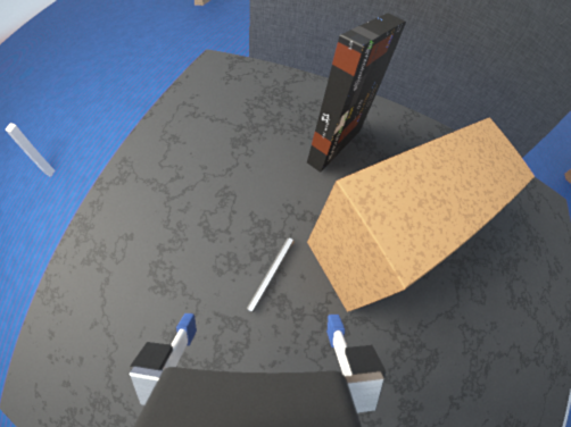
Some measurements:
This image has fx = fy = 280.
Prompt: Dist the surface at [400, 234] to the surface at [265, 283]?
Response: 13.4 cm

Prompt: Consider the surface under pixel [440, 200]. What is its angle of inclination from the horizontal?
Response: 0°

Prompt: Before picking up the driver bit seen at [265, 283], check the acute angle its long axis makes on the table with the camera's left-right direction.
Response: 62°

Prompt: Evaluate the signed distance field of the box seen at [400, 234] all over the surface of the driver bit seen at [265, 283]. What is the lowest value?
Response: 1.3 cm

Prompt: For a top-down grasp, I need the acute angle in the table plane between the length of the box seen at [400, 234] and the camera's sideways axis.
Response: 28°

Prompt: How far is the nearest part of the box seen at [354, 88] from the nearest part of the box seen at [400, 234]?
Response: 6.5 cm

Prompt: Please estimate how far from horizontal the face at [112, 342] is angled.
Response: 0°

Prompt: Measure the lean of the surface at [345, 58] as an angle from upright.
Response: 0°

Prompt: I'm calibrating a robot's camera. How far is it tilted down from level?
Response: 64°

